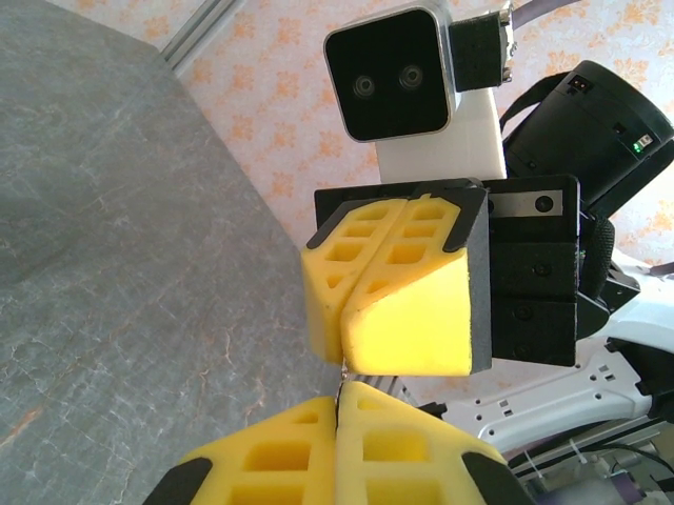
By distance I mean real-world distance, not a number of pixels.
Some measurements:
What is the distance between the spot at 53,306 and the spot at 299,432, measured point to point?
~34.7 cm
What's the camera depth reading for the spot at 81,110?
~50.7 cm
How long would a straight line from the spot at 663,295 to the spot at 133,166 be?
~56.2 cm
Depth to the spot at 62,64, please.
~53.1 cm
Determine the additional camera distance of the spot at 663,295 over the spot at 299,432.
~22.1 cm
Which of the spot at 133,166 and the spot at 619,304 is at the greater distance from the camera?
the spot at 133,166
